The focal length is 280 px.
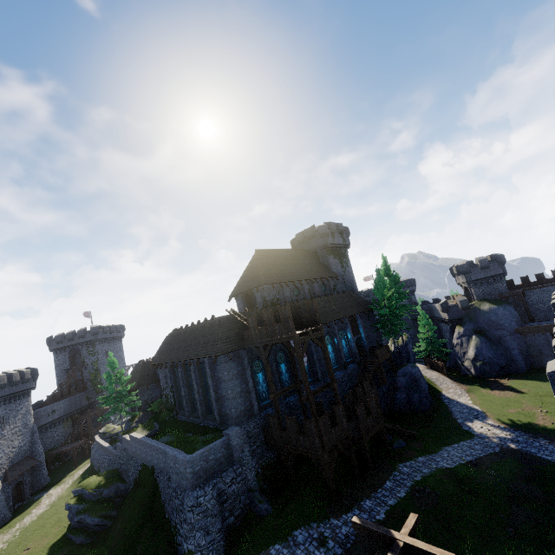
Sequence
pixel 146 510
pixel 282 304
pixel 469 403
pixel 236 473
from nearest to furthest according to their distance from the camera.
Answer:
pixel 236 473 < pixel 146 510 < pixel 282 304 < pixel 469 403

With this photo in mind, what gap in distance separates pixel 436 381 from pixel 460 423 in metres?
11.7

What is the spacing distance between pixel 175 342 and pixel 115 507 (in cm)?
1594

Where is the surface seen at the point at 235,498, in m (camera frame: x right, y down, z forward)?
(-2.91, 15.26, 19.19)

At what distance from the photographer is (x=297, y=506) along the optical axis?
723 inches

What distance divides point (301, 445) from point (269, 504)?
447cm

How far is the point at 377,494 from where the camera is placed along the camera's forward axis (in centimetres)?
1862

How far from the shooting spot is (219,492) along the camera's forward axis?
18.7m

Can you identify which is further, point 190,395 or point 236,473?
point 190,395

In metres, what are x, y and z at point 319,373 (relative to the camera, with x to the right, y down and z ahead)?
(4.55, 10.36, 30.00)

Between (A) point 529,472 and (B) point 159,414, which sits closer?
(A) point 529,472

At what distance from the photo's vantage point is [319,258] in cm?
4462

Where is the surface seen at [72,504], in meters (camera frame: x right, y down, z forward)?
(-20.15, 22.28, 27.27)

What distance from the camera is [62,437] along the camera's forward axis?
4956cm

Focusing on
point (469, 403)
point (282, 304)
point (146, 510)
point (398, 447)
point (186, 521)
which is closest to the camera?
point (186, 521)

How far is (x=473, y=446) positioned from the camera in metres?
25.5

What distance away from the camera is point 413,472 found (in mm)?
21328

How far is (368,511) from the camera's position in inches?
677

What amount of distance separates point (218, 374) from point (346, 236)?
32.9 metres

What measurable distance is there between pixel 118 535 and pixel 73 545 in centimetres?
753

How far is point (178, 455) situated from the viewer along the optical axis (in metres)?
19.7

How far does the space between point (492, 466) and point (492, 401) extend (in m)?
14.7

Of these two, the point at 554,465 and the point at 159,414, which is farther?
the point at 159,414
